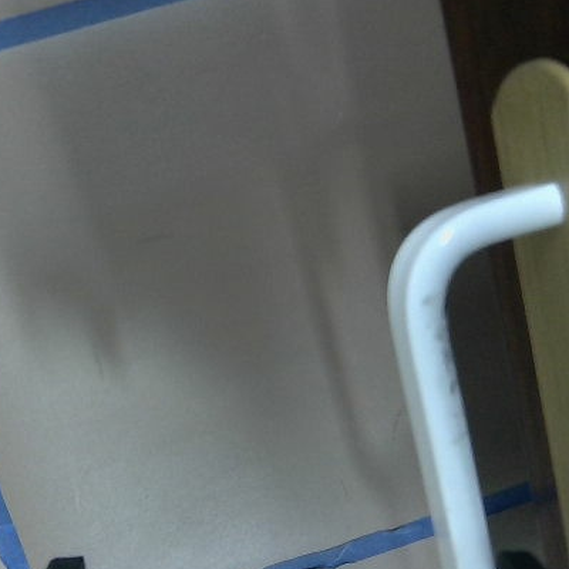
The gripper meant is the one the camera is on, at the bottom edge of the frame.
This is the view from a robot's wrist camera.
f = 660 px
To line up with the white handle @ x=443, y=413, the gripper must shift right.
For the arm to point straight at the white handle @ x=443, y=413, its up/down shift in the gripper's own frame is 4.7 cm up.
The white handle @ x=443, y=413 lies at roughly 12.1 cm from the camera.
